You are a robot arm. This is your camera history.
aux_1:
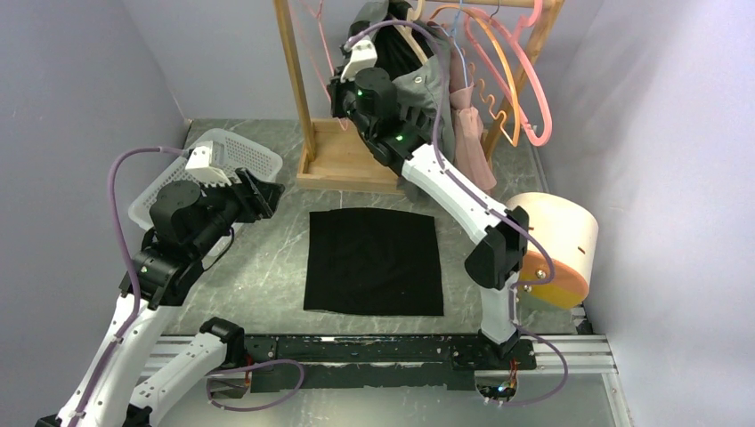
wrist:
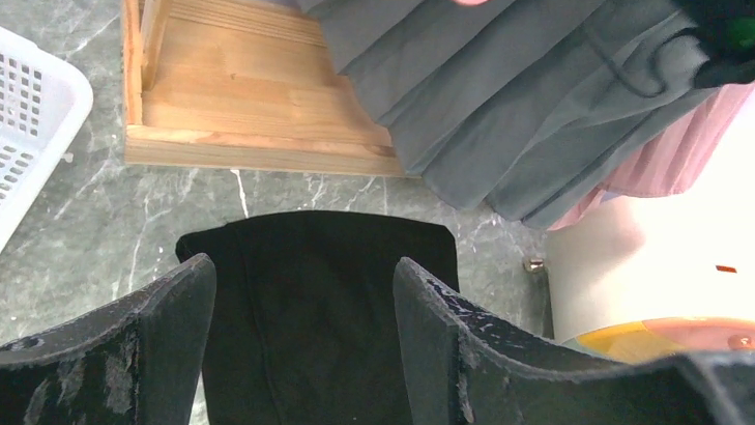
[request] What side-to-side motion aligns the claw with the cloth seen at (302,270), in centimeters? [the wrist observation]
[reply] left 1.8 centimeters
